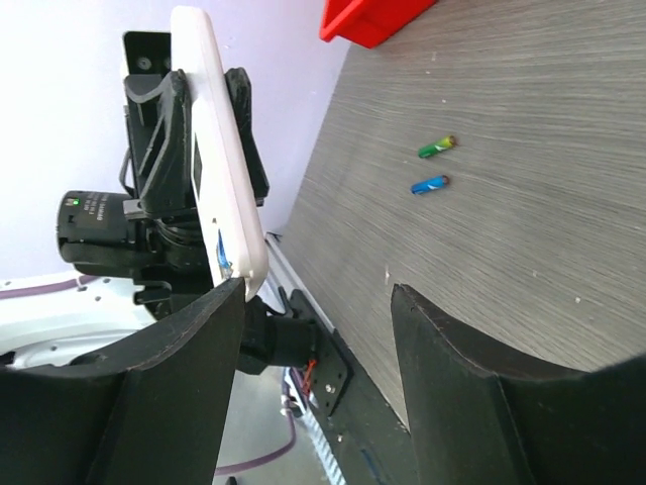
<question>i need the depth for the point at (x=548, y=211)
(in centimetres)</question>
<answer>The depth is 27.5cm.</answer>
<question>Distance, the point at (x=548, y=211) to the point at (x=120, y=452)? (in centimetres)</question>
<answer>I get 29.0cm.</answer>
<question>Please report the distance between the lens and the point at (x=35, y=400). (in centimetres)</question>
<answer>That's 4.6cm.</answer>
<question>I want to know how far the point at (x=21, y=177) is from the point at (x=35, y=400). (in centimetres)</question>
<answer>Somewhere around 69.8cm.</answer>
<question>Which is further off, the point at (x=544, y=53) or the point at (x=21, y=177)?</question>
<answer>It's the point at (x=21, y=177).</answer>
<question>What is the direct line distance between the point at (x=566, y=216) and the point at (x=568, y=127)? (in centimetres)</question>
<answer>approx 6.5cm</answer>
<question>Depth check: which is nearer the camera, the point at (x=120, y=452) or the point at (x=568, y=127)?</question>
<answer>The point at (x=120, y=452) is closest.</answer>
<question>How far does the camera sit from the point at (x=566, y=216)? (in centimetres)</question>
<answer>It's 26.3cm away.</answer>
